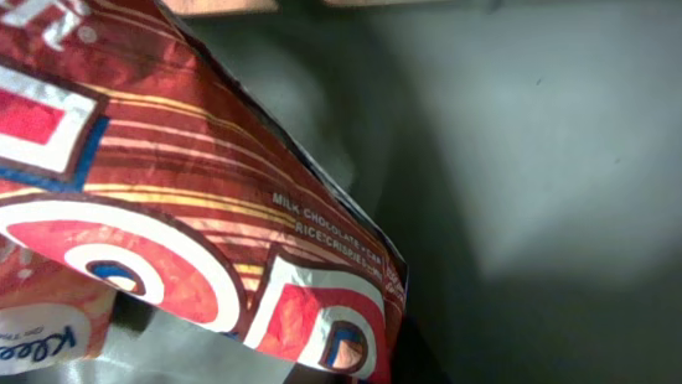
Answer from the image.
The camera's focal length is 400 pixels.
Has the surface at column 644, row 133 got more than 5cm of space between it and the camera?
yes
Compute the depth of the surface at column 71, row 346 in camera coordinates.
11.0cm
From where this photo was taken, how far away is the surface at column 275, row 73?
10.1cm
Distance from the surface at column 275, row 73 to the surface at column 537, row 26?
6.0cm
